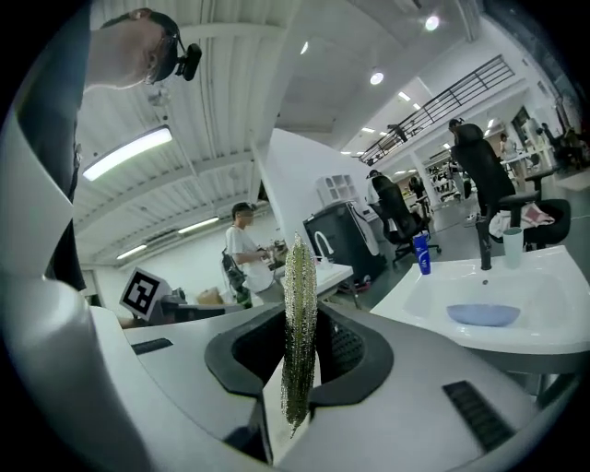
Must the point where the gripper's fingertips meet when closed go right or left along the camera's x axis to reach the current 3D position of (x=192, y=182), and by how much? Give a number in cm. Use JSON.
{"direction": "left", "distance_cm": 209.2}

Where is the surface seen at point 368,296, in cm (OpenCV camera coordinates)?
(68.6, 64.6, 131.5)

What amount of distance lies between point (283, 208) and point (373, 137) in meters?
5.985

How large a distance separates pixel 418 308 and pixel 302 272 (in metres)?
0.526

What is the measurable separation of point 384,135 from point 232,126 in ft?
19.541

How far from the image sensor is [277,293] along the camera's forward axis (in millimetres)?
1339

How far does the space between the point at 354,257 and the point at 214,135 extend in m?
2.406

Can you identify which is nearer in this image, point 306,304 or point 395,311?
point 306,304

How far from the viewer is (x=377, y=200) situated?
55.20 inches

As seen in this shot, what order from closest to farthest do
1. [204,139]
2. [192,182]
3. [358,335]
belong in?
[358,335], [204,139], [192,182]

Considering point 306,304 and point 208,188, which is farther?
point 208,188

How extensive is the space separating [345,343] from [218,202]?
4070mm

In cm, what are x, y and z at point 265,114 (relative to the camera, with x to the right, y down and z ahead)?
(-43.2, -140.6, 129.9)

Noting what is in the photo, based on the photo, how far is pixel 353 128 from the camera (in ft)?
15.874

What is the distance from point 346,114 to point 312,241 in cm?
617.4

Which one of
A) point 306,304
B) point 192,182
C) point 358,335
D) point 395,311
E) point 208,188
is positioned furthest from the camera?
point 208,188

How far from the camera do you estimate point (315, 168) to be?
9.872ft

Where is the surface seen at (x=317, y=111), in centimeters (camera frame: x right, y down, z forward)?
(57.1, -482.8, 434.3)

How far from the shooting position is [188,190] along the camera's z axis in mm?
2290

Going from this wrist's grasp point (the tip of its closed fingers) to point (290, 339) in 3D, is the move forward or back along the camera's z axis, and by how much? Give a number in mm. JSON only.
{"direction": "back", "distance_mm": 30}

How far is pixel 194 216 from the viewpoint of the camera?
3.065 m

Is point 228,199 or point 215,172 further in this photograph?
point 228,199

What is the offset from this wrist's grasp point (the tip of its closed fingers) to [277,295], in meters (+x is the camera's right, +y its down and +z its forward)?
(-0.244, 0.559, 1.219)

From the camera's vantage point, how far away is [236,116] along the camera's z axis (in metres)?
1.351

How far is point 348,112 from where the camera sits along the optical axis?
14.938 ft

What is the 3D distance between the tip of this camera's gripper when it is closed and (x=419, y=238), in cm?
61.0

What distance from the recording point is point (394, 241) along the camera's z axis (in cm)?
148.5
